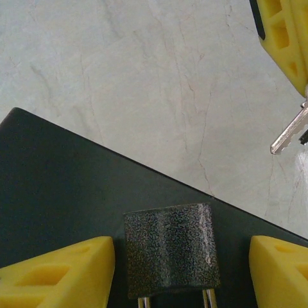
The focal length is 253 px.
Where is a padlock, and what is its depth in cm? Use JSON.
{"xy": [171, 250], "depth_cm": 7.9}
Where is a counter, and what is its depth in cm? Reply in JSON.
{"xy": [138, 83], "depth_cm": 32.7}
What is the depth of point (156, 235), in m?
0.082
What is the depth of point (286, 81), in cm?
31.7
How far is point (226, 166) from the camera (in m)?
0.286
